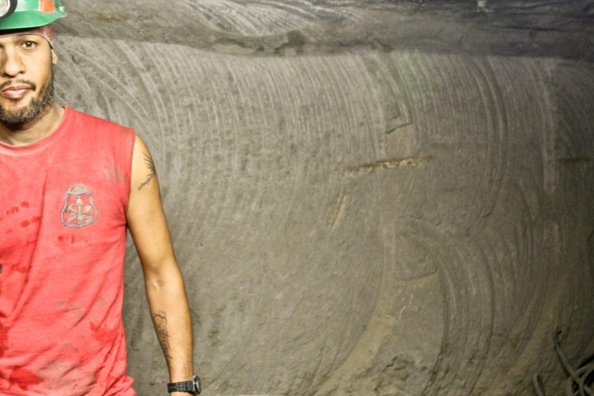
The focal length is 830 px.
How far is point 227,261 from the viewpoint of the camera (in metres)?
3.01

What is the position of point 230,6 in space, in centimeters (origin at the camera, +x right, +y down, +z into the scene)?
(-24, -70, 307)

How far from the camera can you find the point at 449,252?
3629mm

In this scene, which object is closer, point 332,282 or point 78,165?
point 78,165

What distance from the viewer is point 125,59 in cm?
277

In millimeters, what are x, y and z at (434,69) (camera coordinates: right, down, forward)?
(576, -540, 3606)

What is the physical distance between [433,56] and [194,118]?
124cm

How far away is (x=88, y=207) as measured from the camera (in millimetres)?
1809

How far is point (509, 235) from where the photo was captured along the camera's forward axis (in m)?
3.84

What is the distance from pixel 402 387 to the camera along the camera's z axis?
3.57 metres

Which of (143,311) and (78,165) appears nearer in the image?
(78,165)

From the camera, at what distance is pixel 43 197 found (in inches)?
69.8

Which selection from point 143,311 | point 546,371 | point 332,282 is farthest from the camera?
point 546,371

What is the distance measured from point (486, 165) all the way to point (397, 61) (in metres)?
0.64

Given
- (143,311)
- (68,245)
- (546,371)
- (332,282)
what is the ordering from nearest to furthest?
(68,245) < (143,311) < (332,282) < (546,371)

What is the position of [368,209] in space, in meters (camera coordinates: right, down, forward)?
(0.28, 0.05, 3.37)

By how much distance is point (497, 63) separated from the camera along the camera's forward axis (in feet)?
12.7

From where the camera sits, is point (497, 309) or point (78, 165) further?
point (497, 309)

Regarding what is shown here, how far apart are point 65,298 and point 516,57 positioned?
111 inches

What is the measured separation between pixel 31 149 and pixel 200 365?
4.80 feet

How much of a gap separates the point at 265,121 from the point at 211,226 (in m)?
0.44

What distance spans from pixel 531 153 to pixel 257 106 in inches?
58.9

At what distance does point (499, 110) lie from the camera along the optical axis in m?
3.81
